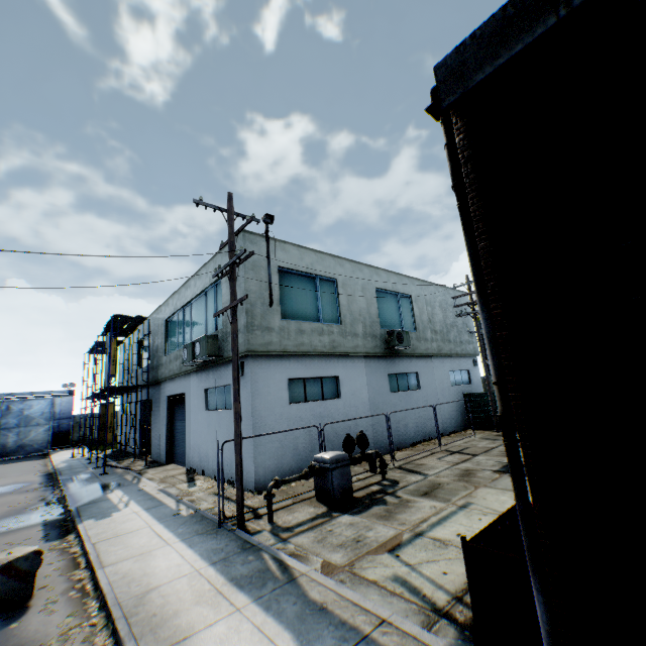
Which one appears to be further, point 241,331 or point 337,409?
point 337,409

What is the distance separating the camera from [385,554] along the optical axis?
6.42m

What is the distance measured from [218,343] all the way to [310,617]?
35.6 feet

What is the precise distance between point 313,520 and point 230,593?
323 centimetres

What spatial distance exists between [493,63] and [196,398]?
53.6ft

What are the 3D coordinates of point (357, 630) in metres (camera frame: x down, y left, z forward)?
(4.25, -0.48, 4.46)

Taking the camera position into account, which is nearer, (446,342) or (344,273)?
(344,273)

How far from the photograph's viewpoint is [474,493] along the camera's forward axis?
9.43m

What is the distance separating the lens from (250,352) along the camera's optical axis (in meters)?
12.2

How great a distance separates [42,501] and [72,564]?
8.84m

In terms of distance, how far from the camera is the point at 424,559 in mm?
6105

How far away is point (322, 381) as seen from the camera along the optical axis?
14.5 meters

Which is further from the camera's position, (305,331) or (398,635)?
(305,331)

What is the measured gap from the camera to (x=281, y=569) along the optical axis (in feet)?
20.4

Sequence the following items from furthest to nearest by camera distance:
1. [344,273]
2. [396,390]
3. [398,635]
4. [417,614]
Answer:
1. [396,390]
2. [344,273]
3. [417,614]
4. [398,635]

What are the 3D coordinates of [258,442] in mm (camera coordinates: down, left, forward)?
(4351, 2332, 11750)

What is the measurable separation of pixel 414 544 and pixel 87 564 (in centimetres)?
749

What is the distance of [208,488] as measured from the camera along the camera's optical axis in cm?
1278

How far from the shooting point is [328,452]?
10.4 metres

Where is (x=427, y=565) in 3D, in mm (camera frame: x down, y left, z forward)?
(4427, -1905, 5891)

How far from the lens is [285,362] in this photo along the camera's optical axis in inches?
521

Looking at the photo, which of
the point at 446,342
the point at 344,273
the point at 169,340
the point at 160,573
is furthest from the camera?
the point at 446,342

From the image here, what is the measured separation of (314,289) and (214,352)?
5.33 meters
